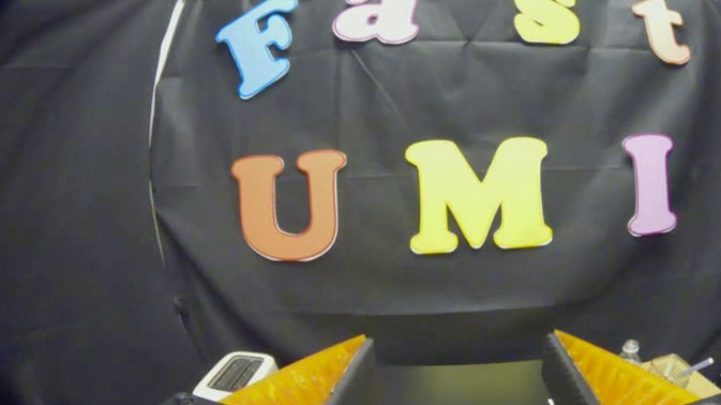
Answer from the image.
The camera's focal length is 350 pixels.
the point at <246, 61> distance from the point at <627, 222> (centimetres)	117.4
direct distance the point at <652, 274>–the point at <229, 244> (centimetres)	113.4
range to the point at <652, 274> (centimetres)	66.6
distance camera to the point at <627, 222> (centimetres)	68.7
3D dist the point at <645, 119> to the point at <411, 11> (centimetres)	74.3
